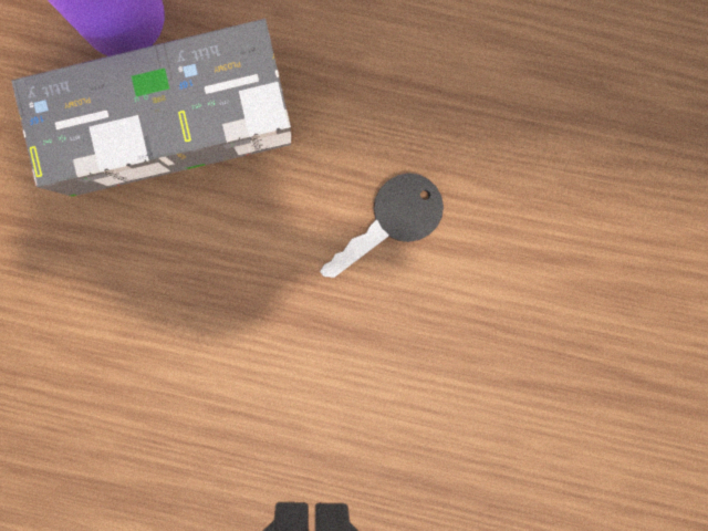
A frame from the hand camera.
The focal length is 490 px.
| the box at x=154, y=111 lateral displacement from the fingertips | left by 0.055 m |
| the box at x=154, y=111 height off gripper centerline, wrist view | up by 0.087 m |
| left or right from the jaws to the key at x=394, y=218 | right |
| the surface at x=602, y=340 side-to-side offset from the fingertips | right by 0.117 m |
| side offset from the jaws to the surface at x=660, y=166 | right by 0.139 m |
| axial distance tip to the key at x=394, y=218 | 0.114 m |
